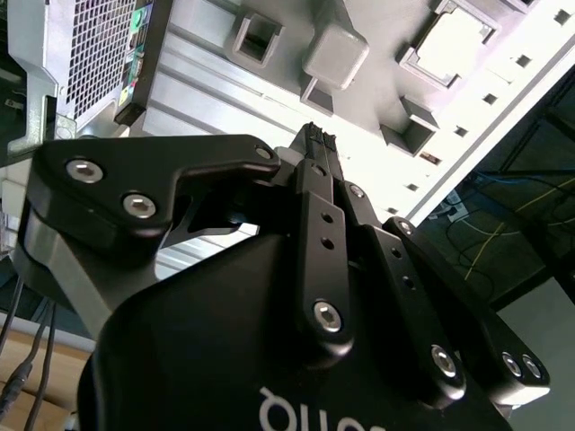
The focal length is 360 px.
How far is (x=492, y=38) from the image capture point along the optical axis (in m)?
0.29

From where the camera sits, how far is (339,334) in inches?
2.67

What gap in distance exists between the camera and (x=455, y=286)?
0.361 feet

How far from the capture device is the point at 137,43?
29.6 centimetres

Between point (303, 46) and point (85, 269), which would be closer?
point (85, 269)

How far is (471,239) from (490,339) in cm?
159.8

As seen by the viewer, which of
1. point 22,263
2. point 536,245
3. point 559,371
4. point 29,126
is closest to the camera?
point 22,263

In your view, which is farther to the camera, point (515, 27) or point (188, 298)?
point (515, 27)

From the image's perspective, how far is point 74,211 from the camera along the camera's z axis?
0.07m

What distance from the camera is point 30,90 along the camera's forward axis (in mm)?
203

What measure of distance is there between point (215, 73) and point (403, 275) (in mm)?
309

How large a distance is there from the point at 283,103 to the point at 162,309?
0.33 metres

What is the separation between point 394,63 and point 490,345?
0.29 metres

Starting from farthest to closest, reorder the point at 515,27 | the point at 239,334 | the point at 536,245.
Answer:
the point at 536,245 → the point at 515,27 → the point at 239,334

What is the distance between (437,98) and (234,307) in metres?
0.34

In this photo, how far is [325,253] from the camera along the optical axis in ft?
0.29

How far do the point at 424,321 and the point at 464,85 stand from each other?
0.32 metres

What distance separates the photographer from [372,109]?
13.93 inches

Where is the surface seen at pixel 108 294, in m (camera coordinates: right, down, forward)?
(-0.034, 0.016, 0.069)

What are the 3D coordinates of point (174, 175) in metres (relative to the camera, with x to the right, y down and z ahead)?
(-0.027, -0.010, 0.088)

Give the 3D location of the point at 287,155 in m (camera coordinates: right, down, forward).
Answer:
(0.001, -0.023, 0.140)

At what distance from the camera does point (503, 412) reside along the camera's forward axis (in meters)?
0.09
